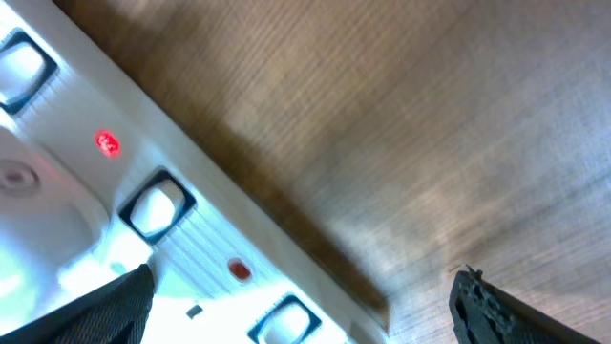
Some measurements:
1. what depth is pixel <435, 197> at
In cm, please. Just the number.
9.5
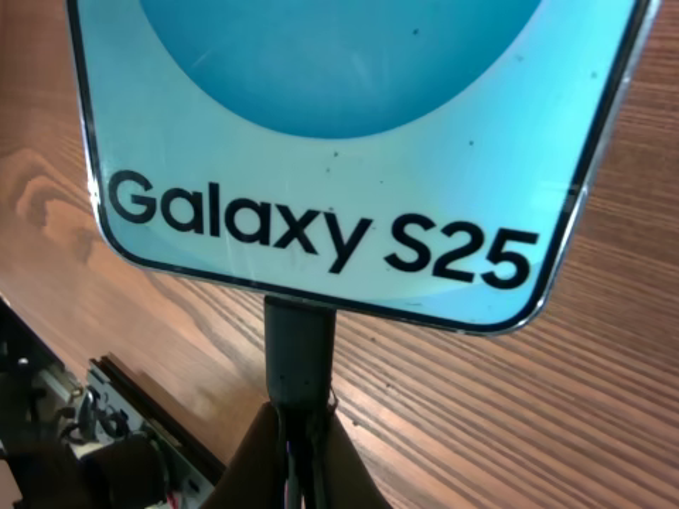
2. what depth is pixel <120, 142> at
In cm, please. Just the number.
5.9
